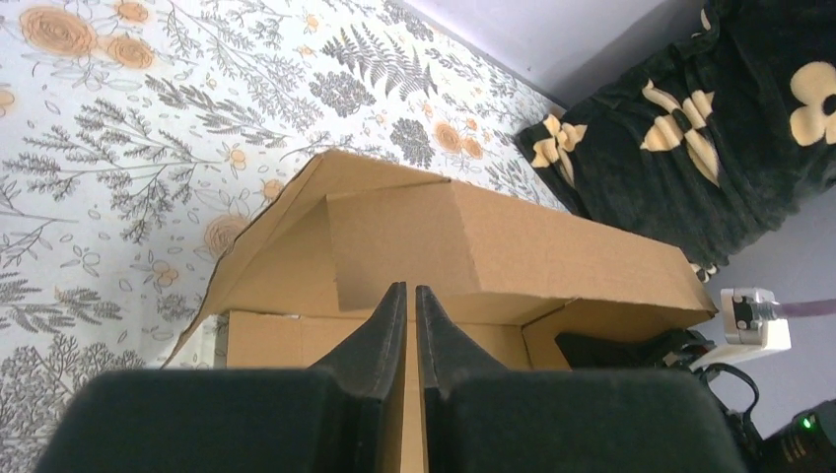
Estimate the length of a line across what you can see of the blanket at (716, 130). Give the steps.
Actual size: about 29.4 cm
Edge pixels: (661, 51), (780, 223)
Apparent size = sqrt((780 - 661)^2 + (223 - 51)^2) = 209 px
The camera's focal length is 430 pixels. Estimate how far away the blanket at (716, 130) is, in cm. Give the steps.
Distance from the camera = focal length * actual size / apparent size = 430 * 29.4 / 209 = 60.5 cm
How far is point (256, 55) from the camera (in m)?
0.381
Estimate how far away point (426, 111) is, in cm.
50.1
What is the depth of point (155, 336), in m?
0.261
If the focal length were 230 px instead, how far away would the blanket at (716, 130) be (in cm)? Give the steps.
Distance from the camera = focal length * actual size / apparent size = 230 * 29.4 / 209 = 32.4 cm
